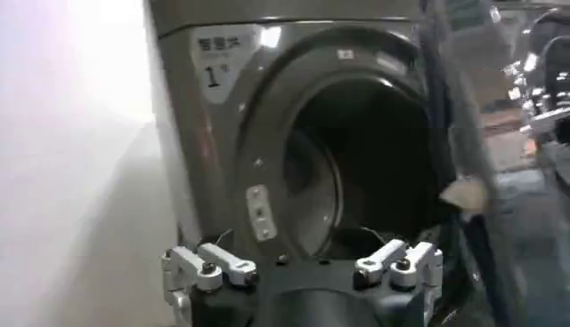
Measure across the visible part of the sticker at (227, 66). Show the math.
Actual span ≈ 10.8 cm
Edge pixels: (226, 25), (229, 93)
Span in the image = sqrt((229 - 226)^2 + (93 - 25)^2) = 68 px
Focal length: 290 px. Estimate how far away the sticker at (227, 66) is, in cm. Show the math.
Distance from the camera = focal length * actual span / span in the image = 290 * 10.8 / 68 = 46.1 cm
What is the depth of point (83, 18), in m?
1.098
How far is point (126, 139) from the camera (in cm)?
110.9
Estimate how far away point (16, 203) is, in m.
0.941
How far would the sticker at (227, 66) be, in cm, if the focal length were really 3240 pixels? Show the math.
Distance from the camera = focal length * actual span / span in the image = 3240 * 10.8 / 68 = 514.6 cm
